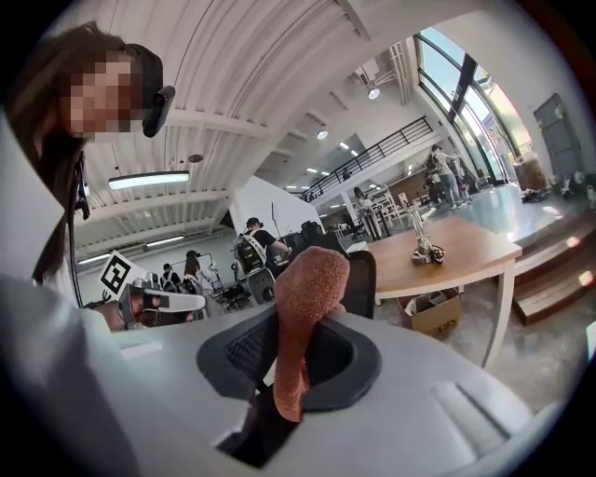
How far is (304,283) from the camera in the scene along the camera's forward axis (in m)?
0.09

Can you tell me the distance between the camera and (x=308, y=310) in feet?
0.26

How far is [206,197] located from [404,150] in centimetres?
682.3

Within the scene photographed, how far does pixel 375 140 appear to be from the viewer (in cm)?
481.8

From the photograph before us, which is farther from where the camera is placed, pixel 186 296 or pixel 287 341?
pixel 186 296

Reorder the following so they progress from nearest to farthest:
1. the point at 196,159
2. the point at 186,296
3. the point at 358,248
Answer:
the point at 186,296 → the point at 358,248 → the point at 196,159

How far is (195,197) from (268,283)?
2574 mm

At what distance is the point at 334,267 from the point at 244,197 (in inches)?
133.38

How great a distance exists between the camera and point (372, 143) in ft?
16.30

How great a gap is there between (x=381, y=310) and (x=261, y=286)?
4.600 feet

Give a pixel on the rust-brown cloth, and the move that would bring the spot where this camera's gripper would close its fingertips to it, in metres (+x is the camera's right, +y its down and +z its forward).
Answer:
[306,299], offset (0.014, -0.014, -0.026)

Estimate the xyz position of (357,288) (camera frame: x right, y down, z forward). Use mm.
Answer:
(266, 230, 556)

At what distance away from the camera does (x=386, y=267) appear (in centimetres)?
69.6

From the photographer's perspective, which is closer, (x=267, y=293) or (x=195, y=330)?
(x=195, y=330)

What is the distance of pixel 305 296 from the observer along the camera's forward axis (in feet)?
0.27

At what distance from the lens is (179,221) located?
354.3 centimetres

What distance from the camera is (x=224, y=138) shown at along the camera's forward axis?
1.79 meters

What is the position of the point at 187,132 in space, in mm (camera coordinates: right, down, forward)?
(-1440, -1368, 1354)
